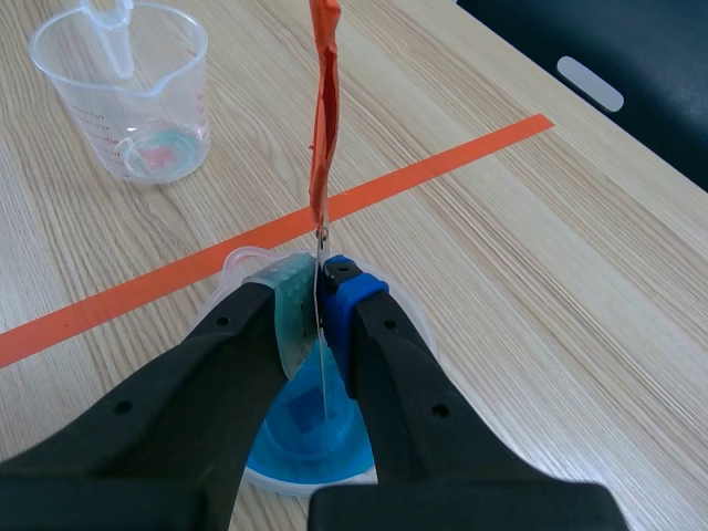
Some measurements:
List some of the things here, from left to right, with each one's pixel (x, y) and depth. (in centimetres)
clear plastic measuring cup: [131, 76]; 29.9 cm
clear plastic cup with blue liquid: [312, 436]; 21.2 cm
black chair: [654, 52]; 49.3 cm

